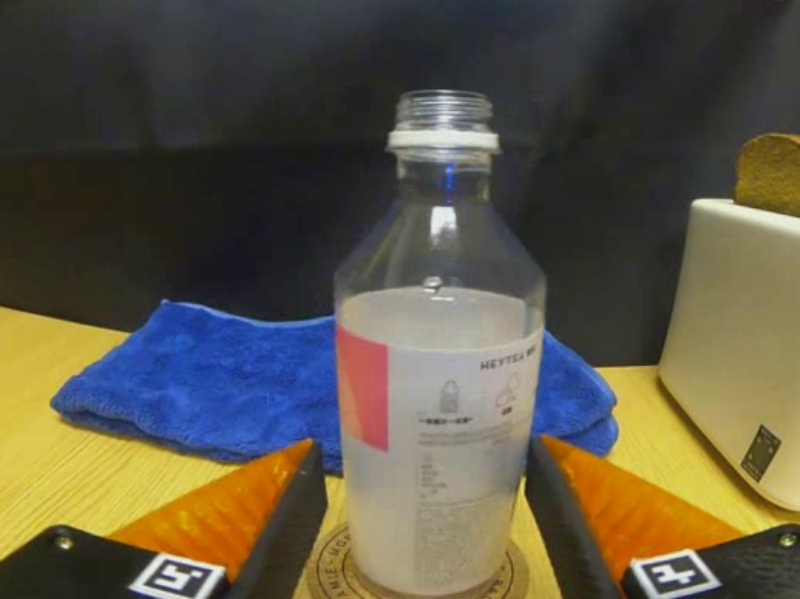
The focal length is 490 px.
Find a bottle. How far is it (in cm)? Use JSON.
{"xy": [437, 277], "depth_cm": 10.9}
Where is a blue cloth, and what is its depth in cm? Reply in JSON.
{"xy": [210, 385], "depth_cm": 27.9}
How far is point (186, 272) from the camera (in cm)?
37.4
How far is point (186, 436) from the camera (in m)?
0.231
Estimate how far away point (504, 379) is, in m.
0.108
